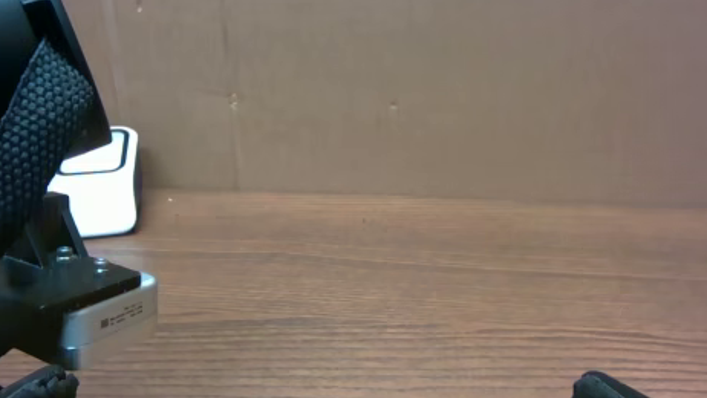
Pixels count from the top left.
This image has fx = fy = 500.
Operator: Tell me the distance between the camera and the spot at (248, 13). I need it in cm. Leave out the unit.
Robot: 55.2
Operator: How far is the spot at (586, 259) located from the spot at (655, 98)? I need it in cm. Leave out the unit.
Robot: 21.0
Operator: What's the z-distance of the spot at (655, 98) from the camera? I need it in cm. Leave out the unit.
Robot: 56.6
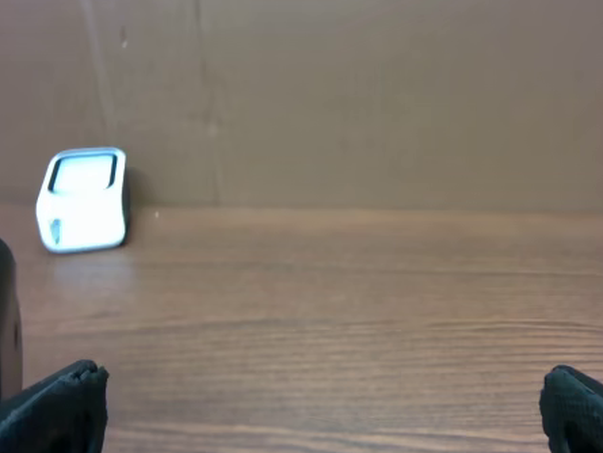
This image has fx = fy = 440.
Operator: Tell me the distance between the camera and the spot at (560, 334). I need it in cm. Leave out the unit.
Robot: 37.3
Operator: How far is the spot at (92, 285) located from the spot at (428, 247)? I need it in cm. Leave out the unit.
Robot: 37.6
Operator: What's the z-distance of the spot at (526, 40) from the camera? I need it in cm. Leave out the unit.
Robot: 50.6
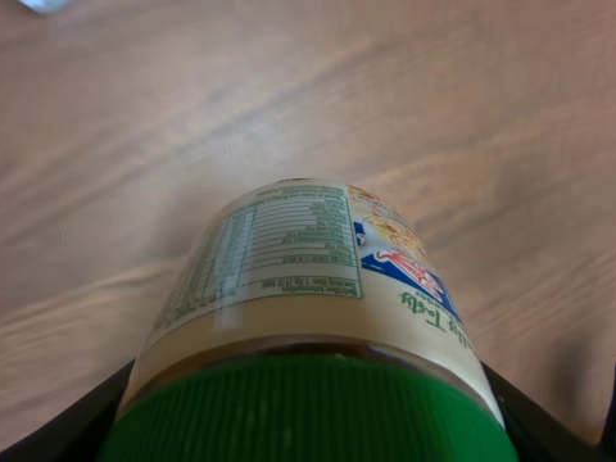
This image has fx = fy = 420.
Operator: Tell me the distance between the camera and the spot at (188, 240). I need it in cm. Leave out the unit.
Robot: 36.4
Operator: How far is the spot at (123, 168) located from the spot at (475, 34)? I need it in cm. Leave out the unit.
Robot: 35.1
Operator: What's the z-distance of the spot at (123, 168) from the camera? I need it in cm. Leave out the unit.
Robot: 35.0
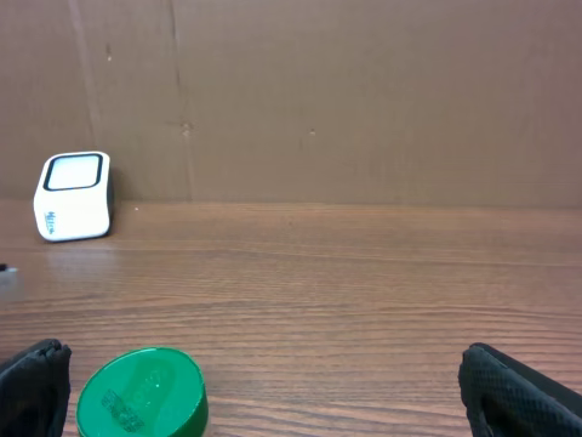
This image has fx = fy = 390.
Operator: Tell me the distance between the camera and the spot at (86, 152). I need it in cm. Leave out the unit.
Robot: 56.6
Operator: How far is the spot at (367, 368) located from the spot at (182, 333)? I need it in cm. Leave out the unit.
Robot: 17.0
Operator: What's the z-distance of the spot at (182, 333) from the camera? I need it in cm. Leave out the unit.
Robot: 36.4
